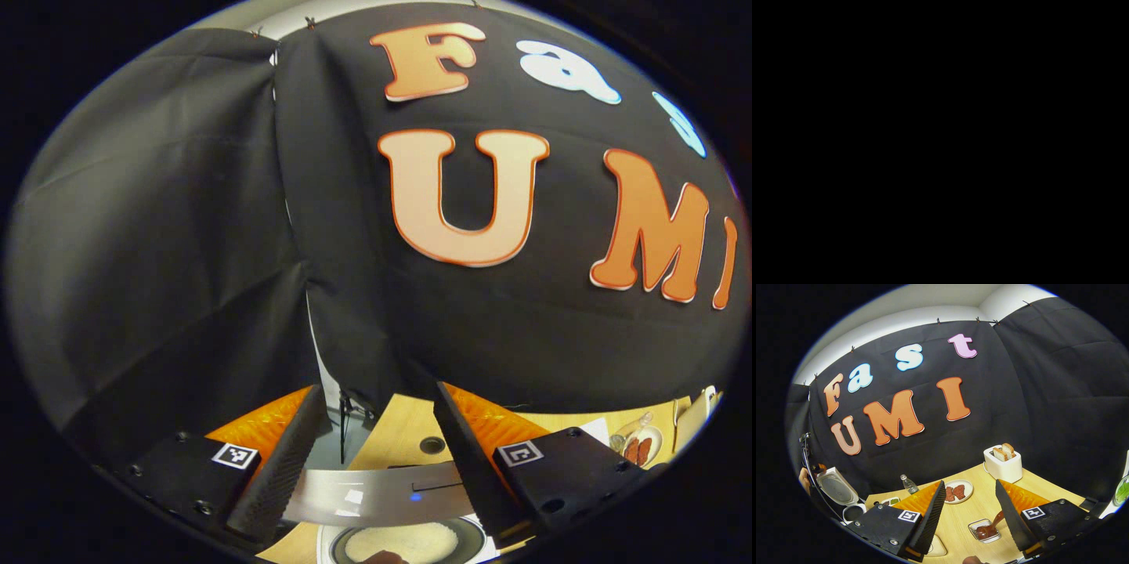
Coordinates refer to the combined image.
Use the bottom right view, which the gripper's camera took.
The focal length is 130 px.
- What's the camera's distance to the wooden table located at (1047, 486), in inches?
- About 13.5 in.
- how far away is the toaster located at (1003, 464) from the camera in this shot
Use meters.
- Maybe 0.469 m.
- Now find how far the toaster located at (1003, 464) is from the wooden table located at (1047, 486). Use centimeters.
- Estimated: 26.2 cm.
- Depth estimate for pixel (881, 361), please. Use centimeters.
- Approximately 69.6 cm.
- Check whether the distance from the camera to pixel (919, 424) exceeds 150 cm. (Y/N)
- N
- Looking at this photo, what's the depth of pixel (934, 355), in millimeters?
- Close to 738 mm.
